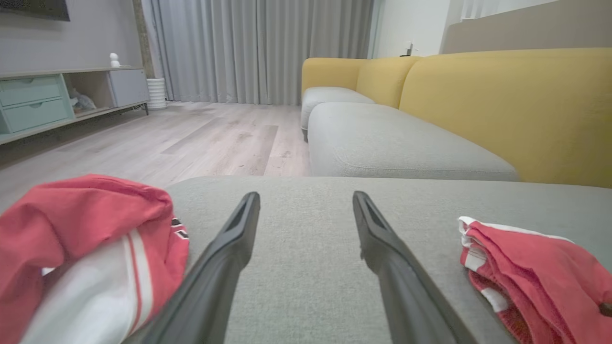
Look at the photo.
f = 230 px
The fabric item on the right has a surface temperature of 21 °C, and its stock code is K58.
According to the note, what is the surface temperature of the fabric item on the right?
The surface temperature of the fabric item on the right is 21 °C.
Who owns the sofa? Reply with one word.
Unknown
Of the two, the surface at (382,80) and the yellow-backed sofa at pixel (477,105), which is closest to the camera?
yellow-backed sofa at pixel (477,105)
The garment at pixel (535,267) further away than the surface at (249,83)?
no
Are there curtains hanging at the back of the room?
Yes, long grey curtains hang at the back of the room.
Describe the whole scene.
This is a living room seen from just above a grey upholstered surface, with two dark gripper fingers reaching in from the bottom. Red and white fabric items lie to the left and right, and a sofa with yellow backrests and grey seats runs along the right side. Behind them are a pale wooden floor, a low cabinet with greenish drawers on the left, and long grey curtains.
